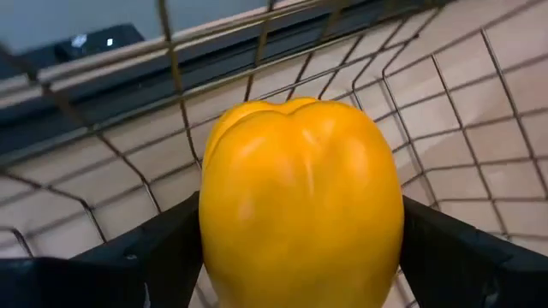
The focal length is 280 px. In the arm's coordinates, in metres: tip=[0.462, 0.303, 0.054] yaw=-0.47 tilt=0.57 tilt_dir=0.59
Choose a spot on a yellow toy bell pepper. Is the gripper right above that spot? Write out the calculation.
Yellow toy bell pepper: at (299, 201)
Going straight down, the gripper lands at: (302, 205)
Error right in the image ≈ -0.010 m
Error up in the image ≈ 0.002 m
Image right, in the arm's axes = (cos(yaw), sin(yaw)) = (cos(-0.47), sin(-0.47)) = (0.892, -0.453)
Image up, in the arm's axes = (-sin(yaw), cos(yaw)) = (0.453, 0.892)
Move = error right · image right + error up · image up = -0.010 · (0.892, -0.453) + 0.002 · (0.453, 0.892) = (-0.008, 0.006) m
Target = tip + move = (0.462, 0.303) + (-0.008, 0.006) = (0.454, 0.309) m
Length of the move = √((-0.008)² + 0.006²) = 0.010 m
Lined up (within 0.02 m)? 0.010 < 0.02, so yes
